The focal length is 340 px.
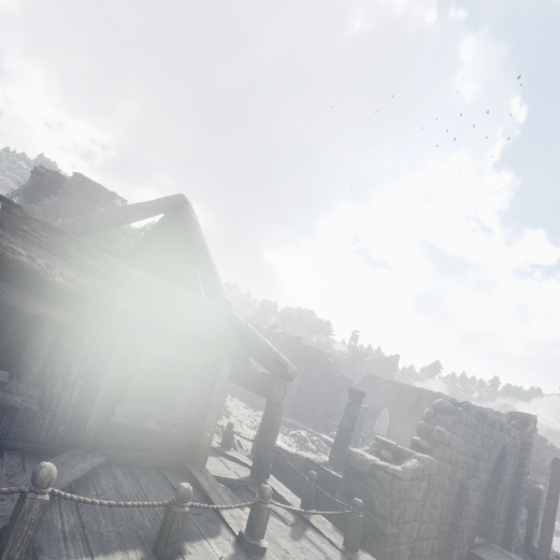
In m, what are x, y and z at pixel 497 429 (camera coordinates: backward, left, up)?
(-13.29, -8.08, -5.65)

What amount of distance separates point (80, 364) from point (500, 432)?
51.0 feet

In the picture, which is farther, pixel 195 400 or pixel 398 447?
pixel 398 447

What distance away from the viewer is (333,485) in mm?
8396

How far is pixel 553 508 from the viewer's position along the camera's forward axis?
11.3 m

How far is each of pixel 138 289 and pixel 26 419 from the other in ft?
7.81

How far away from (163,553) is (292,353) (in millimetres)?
31750

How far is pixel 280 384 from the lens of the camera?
8087 mm

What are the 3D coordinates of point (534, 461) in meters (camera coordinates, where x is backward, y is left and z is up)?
(-28.72, -20.42, -14.77)

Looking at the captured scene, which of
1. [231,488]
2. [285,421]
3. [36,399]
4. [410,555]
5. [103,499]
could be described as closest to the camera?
[103,499]

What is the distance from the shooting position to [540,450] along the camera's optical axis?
28.8 m

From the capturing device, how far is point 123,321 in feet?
17.8

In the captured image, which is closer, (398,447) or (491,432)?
(398,447)

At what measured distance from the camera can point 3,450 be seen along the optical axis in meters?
4.27

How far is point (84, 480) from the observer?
433 centimetres

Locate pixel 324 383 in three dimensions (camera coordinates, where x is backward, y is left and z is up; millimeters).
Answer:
(-32445, -4034, -9835)

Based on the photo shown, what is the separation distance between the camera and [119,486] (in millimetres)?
4641

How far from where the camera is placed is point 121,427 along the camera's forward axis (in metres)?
5.37

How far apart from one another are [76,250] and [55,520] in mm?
3419

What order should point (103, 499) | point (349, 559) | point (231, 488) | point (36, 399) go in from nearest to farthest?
point (103, 499) → point (36, 399) → point (349, 559) → point (231, 488)

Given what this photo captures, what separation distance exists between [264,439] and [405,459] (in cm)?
352

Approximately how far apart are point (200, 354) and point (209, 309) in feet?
2.84
